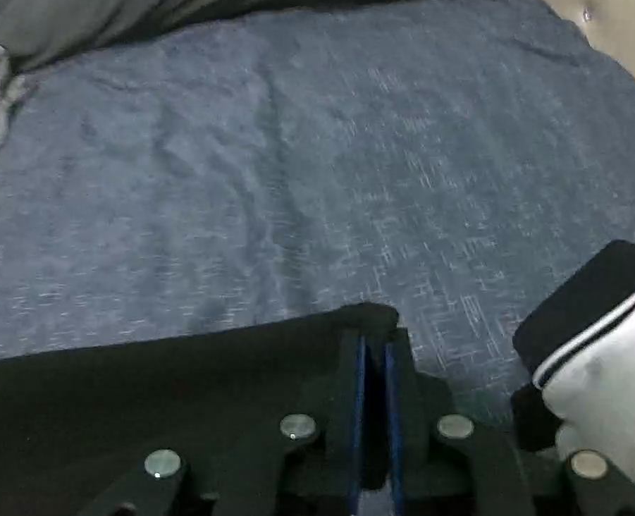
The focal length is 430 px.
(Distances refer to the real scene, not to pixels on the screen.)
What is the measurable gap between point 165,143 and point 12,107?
291 millimetres

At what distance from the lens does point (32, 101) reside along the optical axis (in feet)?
1.543

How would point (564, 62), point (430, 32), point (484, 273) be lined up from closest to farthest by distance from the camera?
point (484, 273) → point (564, 62) → point (430, 32)

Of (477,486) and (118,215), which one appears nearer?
(477,486)

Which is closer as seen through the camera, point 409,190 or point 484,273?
point 484,273

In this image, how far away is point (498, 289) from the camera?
0.892 ft

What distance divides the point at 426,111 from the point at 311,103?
0.112 metres

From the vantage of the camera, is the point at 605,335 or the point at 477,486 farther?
the point at 605,335

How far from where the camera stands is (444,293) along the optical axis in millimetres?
277

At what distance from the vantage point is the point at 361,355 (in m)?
0.110

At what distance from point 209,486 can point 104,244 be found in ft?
1.003

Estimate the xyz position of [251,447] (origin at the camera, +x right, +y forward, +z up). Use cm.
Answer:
(-1.3, 7.7, -3.6)

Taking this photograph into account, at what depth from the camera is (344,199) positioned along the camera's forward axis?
0.334 m

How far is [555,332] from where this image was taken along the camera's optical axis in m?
0.160

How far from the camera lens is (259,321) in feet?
0.913

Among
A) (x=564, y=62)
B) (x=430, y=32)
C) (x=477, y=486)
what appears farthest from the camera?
(x=430, y=32)

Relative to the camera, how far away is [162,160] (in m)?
0.379

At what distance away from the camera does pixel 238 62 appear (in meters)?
0.459

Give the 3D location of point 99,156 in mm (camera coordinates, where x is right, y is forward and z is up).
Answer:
(-223, 391, 98)

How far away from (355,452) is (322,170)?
0.298 metres

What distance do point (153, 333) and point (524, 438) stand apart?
23.9 cm

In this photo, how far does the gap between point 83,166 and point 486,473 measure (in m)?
0.434

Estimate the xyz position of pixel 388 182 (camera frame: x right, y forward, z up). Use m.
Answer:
(0.056, 0.339, 0.060)
